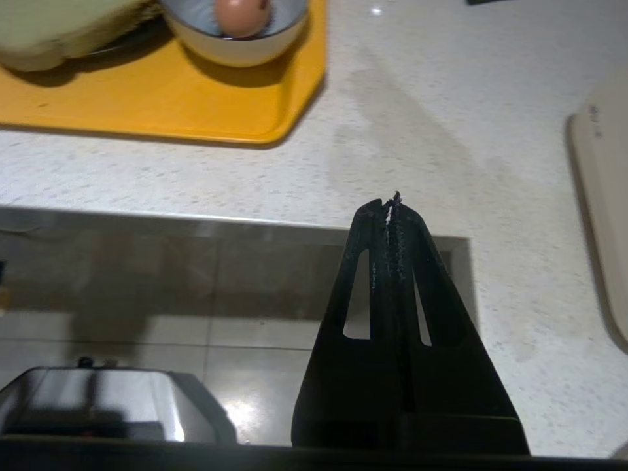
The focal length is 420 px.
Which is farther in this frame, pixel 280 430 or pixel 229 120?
pixel 280 430

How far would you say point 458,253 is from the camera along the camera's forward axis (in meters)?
0.338

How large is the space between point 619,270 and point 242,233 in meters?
0.291

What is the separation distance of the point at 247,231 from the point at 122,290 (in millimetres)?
951

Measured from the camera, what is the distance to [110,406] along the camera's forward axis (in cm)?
81.6

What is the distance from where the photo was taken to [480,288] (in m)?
0.312

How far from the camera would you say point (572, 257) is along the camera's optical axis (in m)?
0.328

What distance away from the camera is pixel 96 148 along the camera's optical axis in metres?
0.325

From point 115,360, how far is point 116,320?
0.104 m

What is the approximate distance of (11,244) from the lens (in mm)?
1180

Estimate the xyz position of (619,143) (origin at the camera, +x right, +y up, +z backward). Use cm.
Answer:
(24.6, 7.4, -32.2)

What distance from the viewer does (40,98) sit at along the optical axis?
0.337 m

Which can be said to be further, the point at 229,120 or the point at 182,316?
the point at 182,316

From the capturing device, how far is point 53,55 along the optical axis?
0.320 meters

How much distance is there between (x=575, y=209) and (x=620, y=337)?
0.364 ft

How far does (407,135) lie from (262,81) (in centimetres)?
12.9

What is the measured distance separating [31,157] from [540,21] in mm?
496

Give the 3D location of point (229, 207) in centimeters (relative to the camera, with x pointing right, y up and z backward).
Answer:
(-6.0, 2.1, -31.4)

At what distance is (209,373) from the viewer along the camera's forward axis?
1.085 metres

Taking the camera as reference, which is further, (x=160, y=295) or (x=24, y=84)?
(x=160, y=295)

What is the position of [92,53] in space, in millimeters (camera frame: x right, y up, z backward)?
(-169, 139, -337)
